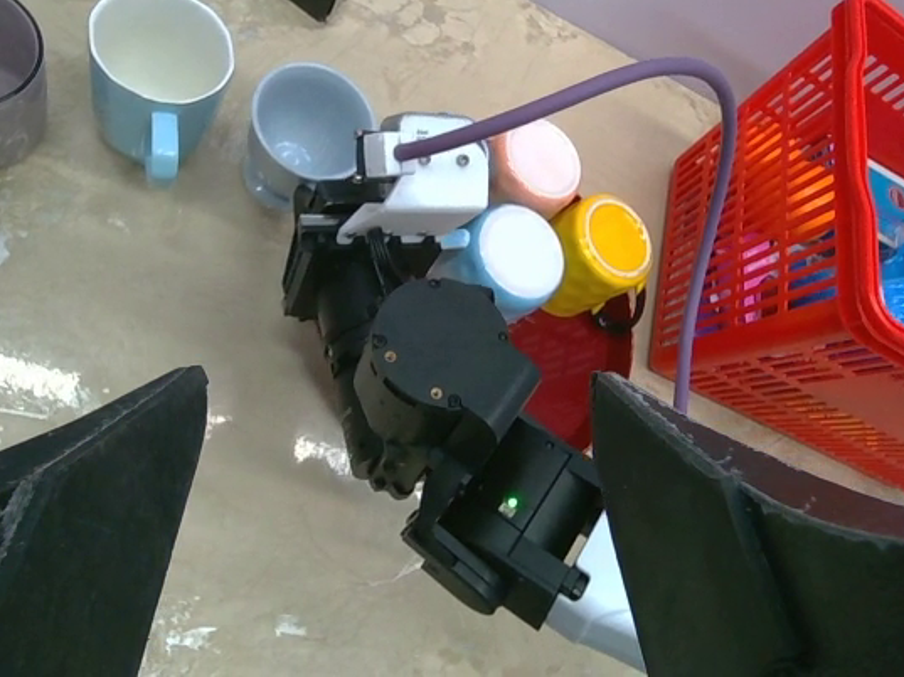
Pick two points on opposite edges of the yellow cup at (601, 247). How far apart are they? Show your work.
Real size ~ 9.4 cm
Edge pixels: (594, 308), (607, 196)
Size in the image = sqrt((607 - 594)**2 + (308 - 196)**2) = 113 px
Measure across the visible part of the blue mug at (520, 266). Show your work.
Real size ~ 7.7 cm
Edge pixels: (466, 236), (557, 287)
Size in the image = sqrt((557 - 466)**2 + (287 - 236)**2) = 104 px
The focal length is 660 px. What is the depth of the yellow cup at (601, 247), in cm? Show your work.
Depth = focal length * real size / size in the image = 660 * 9.4 / 113 = 54.9 cm
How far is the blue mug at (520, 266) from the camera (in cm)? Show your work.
Depth = focal length * real size / size in the image = 660 * 7.7 / 104 = 48.9 cm
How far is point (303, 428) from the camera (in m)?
0.466
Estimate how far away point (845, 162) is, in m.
0.462
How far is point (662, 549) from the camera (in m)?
0.103
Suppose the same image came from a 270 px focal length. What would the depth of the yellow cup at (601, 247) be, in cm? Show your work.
Depth = focal length * real size / size in the image = 270 * 9.4 / 113 = 22.5 cm
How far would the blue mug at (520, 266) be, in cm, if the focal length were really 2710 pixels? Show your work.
Depth = focal length * real size / size in the image = 2710 * 7.7 / 104 = 200.6 cm
